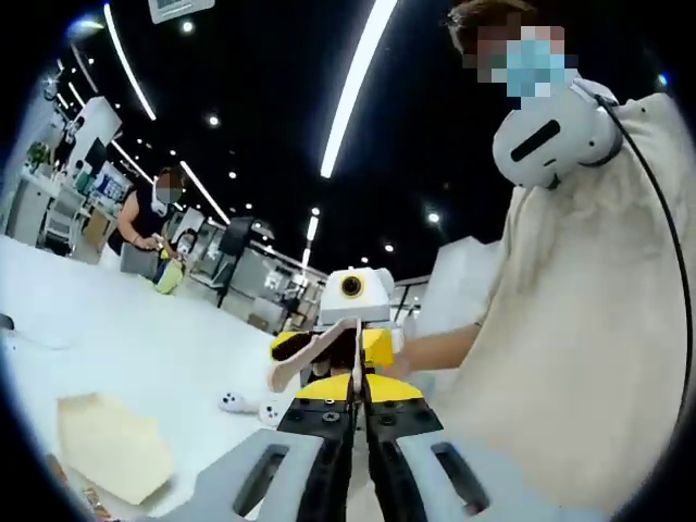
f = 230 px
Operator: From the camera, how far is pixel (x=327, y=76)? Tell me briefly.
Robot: From the viewpoint of this photo, pixel (x=327, y=76) is 1.737 m away.
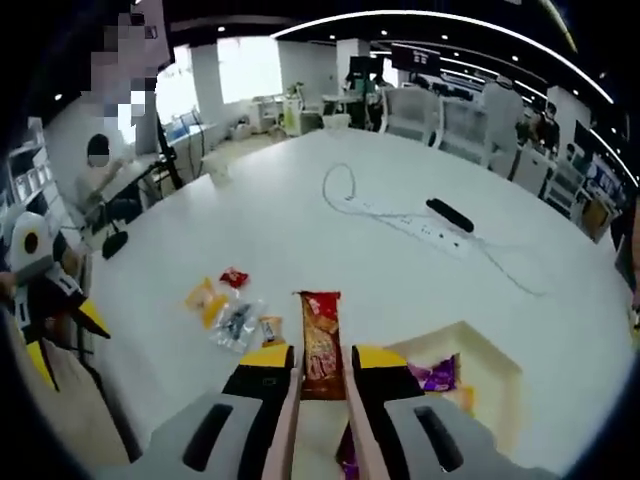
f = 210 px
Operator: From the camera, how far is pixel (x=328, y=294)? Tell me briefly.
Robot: From the viewpoint of this photo, pixel (x=328, y=294) is 0.159 m away.
